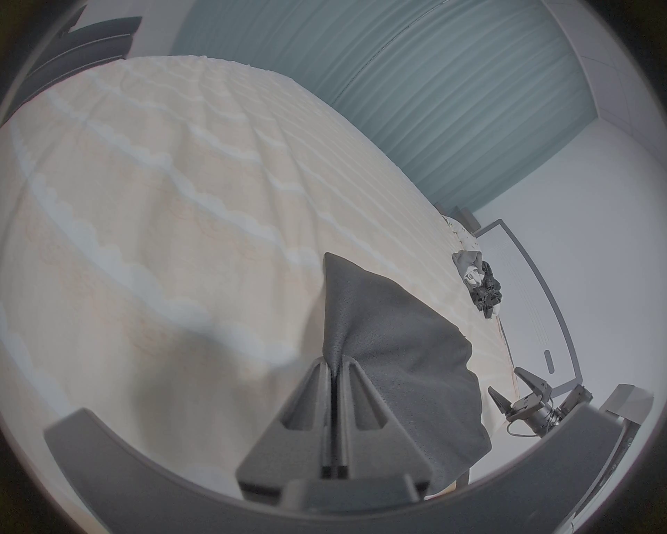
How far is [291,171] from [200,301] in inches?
6.81

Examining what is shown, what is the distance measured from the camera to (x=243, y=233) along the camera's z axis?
12.1 cm

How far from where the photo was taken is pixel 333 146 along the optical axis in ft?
1.228

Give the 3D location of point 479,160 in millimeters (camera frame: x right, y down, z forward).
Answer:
(1310, -944, 1177)

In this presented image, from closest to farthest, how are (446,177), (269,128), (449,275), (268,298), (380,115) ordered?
(268,298), (269,128), (449,275), (380,115), (446,177)

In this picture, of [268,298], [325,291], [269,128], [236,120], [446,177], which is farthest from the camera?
[446,177]

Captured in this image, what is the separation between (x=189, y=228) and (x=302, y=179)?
0.148m

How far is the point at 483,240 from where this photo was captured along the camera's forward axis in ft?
4.406

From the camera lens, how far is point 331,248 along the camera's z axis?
180 mm

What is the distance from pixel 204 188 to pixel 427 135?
167.2 centimetres

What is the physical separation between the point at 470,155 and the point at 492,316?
1.354 metres

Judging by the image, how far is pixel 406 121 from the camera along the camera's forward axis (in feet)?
3.595

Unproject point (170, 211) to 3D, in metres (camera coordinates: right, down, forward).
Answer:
(-0.100, -0.034, 0.086)

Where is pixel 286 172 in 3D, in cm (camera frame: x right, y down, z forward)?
(-5.2, -10.7, 18.8)

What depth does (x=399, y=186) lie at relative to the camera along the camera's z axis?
2.156ft

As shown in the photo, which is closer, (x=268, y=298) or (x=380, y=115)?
(x=268, y=298)

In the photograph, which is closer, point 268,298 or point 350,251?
point 268,298

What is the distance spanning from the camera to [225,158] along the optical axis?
138 mm

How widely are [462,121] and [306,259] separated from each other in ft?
5.802

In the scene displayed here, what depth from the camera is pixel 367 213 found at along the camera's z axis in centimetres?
28.5

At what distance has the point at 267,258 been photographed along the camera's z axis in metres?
0.126

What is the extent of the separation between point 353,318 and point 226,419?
10.4cm

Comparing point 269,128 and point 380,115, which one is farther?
point 380,115
